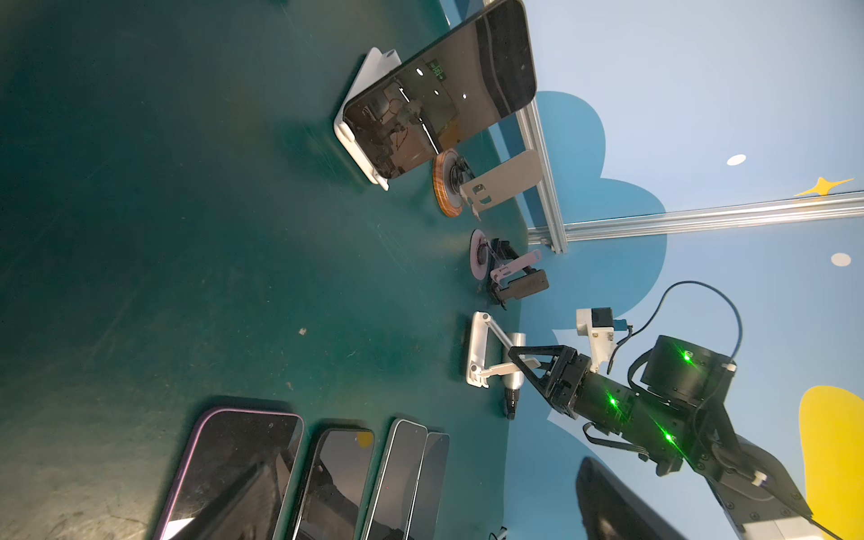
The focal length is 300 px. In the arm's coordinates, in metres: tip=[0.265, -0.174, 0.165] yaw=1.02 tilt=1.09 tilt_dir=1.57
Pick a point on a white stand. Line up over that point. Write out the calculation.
White stand: at (379, 64)
Going straight down, the gripper lands at: (191, 398)
Gap right in the image ≈ 0.144 m
Gap up in the image ≈ 0.264 m
Image right, in the arm's axes = (cos(yaw), sin(yaw)) = (cos(1.02), sin(1.02)) = (0.523, 0.852)
Image up, in the arm's axes = (-sin(yaw), cos(yaw)) = (-0.852, 0.523)
Move = gap right · image right + gap up · image up = 0.144 · (0.523, 0.852) + 0.264 · (-0.852, 0.523) = (-0.150, 0.261) m
New position = tip + move = (0.265, -0.174) + (-0.150, 0.261) = (0.115, 0.087) m
Distance to move = √((-0.150)² + 0.261²) = 0.301 m
Lined up before moving (within 0.02 m)? 0.301 ≥ 0.02, so no
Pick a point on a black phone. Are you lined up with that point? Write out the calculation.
Black phone: at (430, 484)
Going straight down, the gripper lands at: (191, 398)
Gap right in the image ≈ 0.268 m
Gap up in the image ≈ -0.171 m
Image right, in the arm's axes = (cos(yaw), sin(yaw)) = (cos(1.02), sin(1.02)) = (0.523, 0.852)
Image up, in the arm's axes = (-sin(yaw), cos(yaw)) = (-0.852, 0.523)
Move = gap right · image right + gap up · image up = 0.268 · (0.523, 0.852) + (-0.171) · (-0.852, 0.523) = (0.286, 0.139) m
New position = tip + move = (0.265, -0.174) + (0.286, 0.139) = (0.551, -0.035) m
Distance to move = √(0.286² + 0.139²) = 0.318 m
Lined up (within 0.02 m)? 0.318 ≥ 0.02, so no
